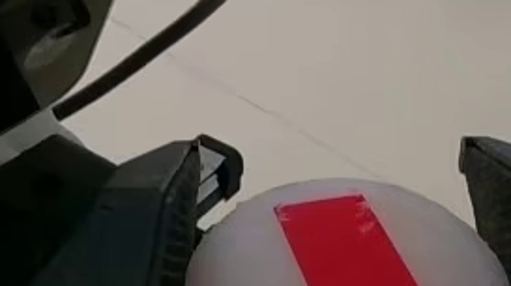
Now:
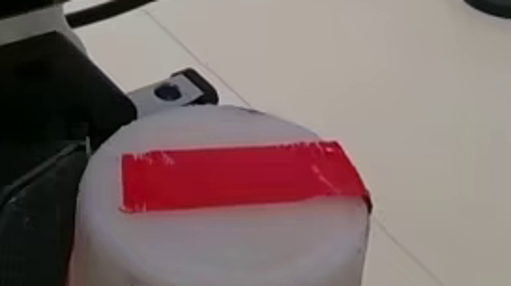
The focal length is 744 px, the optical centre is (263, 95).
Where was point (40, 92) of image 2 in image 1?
moved
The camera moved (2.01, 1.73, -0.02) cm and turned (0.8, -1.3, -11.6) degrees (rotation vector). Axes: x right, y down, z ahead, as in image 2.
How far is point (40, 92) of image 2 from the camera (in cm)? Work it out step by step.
Match in image 1: it moved, so can't triangulate
Estimated depth ≈ 14.6 cm
